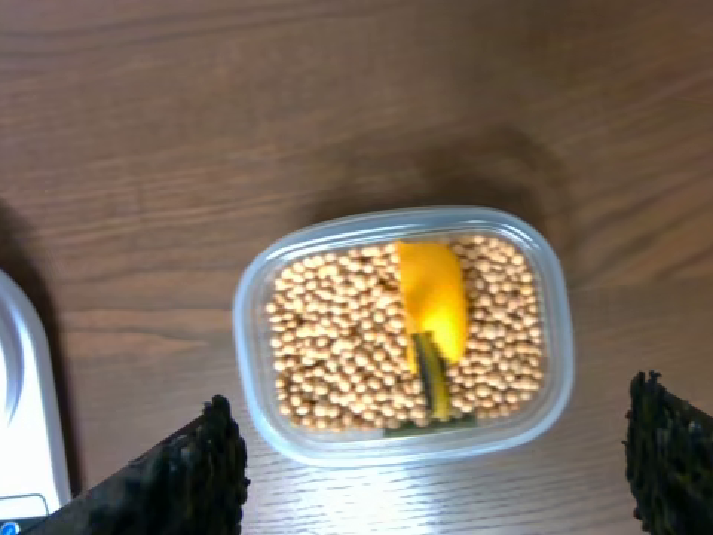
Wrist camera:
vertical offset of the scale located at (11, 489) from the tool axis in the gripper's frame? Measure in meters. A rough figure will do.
Move the gripper 0.18 meters down.

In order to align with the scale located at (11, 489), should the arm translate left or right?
left

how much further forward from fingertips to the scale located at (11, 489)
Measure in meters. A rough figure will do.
Something like 0.14 meters.

